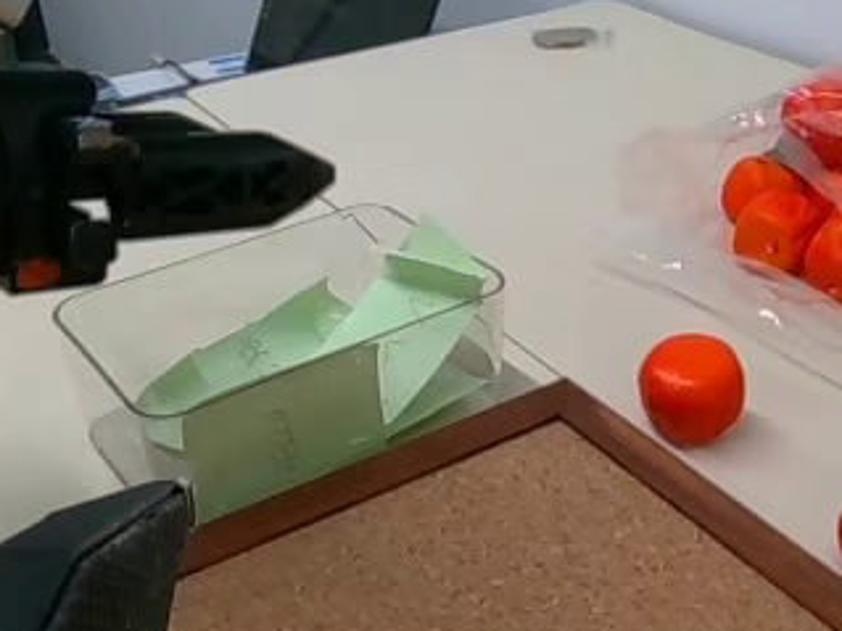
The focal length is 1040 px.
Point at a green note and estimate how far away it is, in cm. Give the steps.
Location: (278, 431)
Edge pixels: (190, 469), (378, 392)
Apparent size = sqrt((378 - 190)^2 + (469 - 392)^2) = 203 px
Actual size: about 7.3 cm
Distance = focal length * actual size / apparent size = 1040 * 7.3 / 203 = 37.4 cm
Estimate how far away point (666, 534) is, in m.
0.334
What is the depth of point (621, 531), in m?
0.335
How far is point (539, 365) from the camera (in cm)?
43.2
